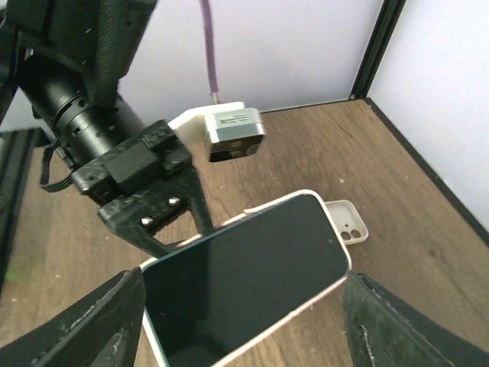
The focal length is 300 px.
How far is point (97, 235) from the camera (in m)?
0.455
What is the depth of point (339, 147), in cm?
59.1
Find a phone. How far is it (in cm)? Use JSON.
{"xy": [244, 283], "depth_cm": 19.5}
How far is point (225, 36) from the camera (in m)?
0.566
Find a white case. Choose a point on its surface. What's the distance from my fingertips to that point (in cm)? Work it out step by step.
Where the fingertips would meet: pixel (247, 291), depth ≈ 9.5 cm
White case: pixel (348, 222), depth ≈ 48.2 cm
Forward = object depth - fingertip depth = 48.2 - 9.5 = 38.7 cm
Right of the fingertips ≈ 16.8 cm
Down from the fingertips ≈ 2.8 cm
Distance = √(forward² + right² + down²) = √(38.7² + 16.8² + 2.8²) = 42.3 cm
